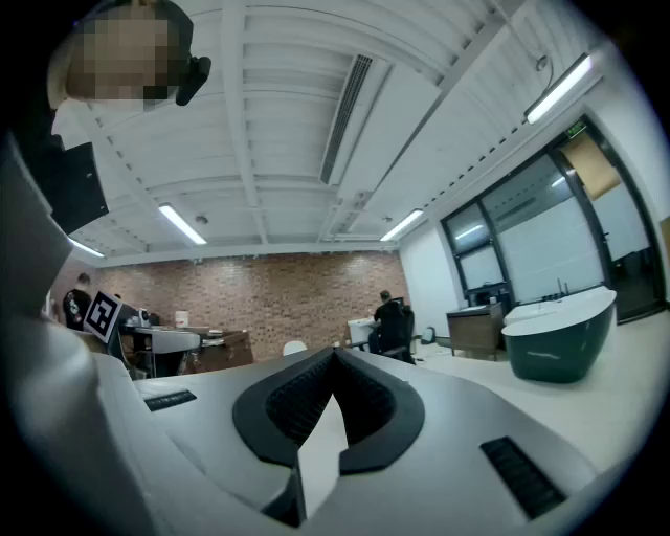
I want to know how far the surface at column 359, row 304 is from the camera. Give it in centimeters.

436.5 cm, roughly.

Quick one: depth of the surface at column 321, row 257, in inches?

Its depth is about 175.8 in.

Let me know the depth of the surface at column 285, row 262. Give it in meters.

The surface at column 285, row 262 sits about 4.263 m away.

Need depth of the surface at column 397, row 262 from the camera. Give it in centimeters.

The depth is 483.1 cm.

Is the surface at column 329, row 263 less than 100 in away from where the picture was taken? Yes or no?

No.

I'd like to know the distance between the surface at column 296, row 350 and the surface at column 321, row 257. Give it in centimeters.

Estimated: 256.4 cm.

